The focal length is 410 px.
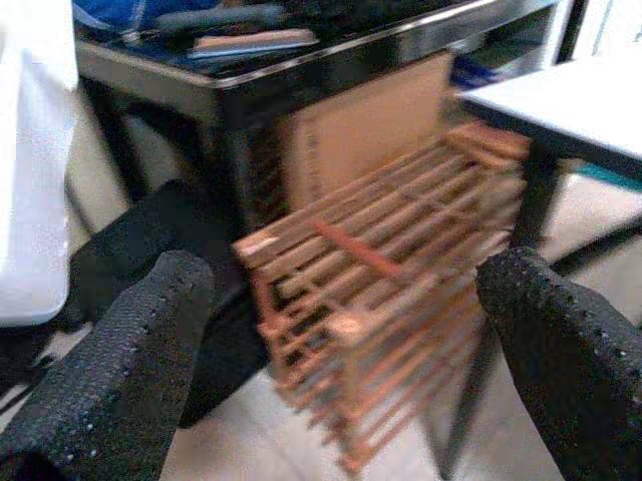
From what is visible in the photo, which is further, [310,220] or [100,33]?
[100,33]

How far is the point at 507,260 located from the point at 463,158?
69.0cm

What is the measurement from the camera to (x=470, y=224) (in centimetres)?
60.3

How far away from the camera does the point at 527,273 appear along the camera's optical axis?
0.086m

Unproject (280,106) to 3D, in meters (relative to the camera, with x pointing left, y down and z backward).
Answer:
(0.056, -0.177, -0.565)

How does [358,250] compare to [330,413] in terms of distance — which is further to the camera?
[330,413]

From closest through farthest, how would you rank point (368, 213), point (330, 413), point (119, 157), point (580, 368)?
point (580, 368)
point (368, 213)
point (330, 413)
point (119, 157)

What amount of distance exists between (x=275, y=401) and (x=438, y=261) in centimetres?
51.9

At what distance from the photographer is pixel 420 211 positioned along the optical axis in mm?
639

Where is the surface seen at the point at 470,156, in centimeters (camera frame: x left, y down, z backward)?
(-27.1, -14.0, -73.2)

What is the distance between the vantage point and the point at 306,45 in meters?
0.574

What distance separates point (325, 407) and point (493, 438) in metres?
0.326

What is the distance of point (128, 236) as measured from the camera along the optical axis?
3.016 ft

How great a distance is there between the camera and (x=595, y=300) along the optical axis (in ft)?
0.243

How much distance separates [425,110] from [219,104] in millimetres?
490

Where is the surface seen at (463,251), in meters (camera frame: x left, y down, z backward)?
(-0.199, 0.023, -0.564)

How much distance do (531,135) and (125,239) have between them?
2.807ft

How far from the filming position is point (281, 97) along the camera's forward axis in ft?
1.837

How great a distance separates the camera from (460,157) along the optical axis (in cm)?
73.4

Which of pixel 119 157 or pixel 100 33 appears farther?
pixel 119 157

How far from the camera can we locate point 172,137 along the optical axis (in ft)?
2.974

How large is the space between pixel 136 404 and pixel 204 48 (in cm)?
58.6

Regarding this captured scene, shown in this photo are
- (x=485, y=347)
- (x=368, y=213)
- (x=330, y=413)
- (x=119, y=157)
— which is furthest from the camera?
(x=119, y=157)
